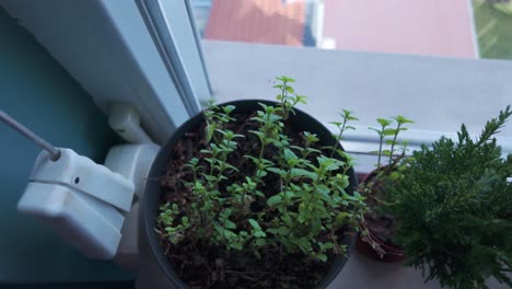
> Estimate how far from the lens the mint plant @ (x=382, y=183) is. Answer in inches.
15.7
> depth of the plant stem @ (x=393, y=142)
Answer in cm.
38.0
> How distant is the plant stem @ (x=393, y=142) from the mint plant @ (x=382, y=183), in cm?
3.7
